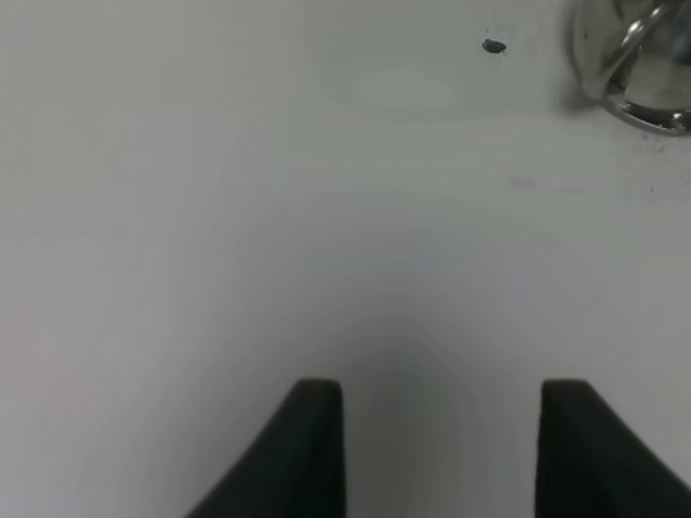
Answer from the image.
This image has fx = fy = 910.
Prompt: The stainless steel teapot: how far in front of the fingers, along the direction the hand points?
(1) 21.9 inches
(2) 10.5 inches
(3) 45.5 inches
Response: 2

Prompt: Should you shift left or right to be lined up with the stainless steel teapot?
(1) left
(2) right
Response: 2

